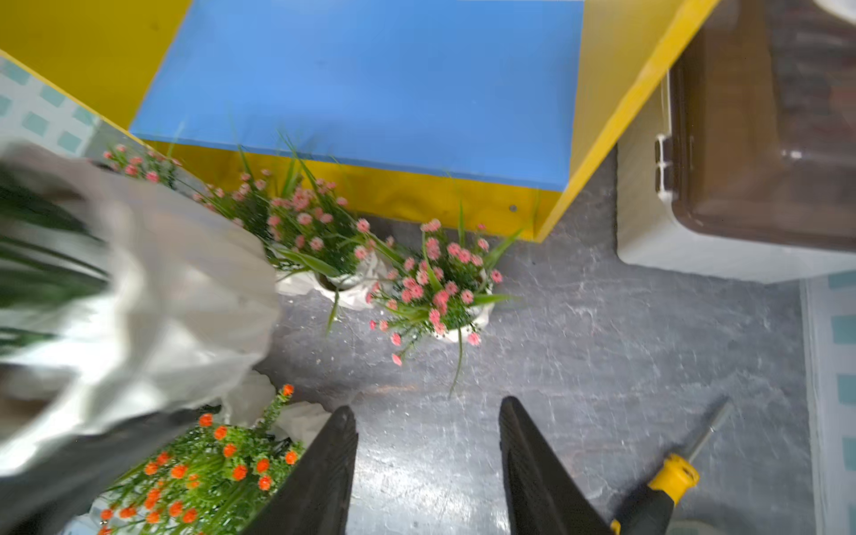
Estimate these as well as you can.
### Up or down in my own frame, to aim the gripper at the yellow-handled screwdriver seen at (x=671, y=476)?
down

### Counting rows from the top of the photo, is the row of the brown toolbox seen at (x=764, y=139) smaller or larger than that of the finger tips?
smaller

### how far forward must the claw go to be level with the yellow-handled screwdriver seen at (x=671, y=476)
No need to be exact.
11 cm

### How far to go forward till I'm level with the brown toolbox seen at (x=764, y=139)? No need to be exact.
13 cm

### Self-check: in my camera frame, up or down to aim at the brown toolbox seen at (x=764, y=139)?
up

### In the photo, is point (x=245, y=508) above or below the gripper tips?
below

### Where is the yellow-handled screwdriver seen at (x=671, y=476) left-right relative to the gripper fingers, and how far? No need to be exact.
24 cm to the right

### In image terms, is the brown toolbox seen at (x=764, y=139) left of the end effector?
no

